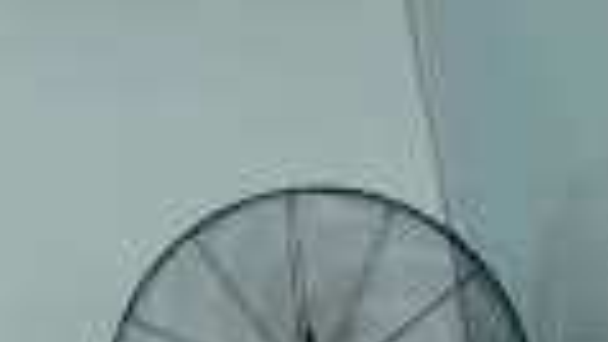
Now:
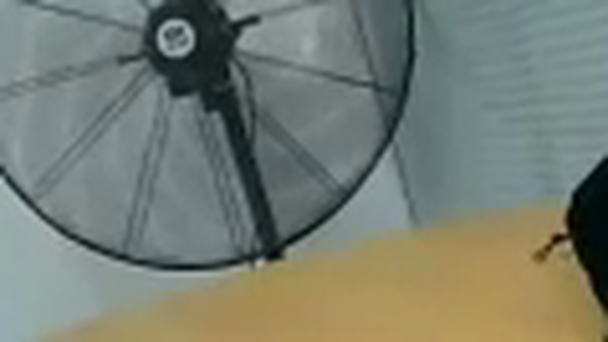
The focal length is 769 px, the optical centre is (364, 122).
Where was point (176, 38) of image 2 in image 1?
out of view
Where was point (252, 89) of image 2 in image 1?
out of view
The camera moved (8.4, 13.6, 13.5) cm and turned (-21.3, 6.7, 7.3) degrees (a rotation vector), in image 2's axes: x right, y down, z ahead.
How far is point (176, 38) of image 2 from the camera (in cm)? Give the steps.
Same point in image 1: out of view, so can't triangulate
Depth by eye ≈ 123.7 cm
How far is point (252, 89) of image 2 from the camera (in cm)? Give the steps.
Same point in image 1: out of view, so can't triangulate
Depth by eye ≈ 126.6 cm
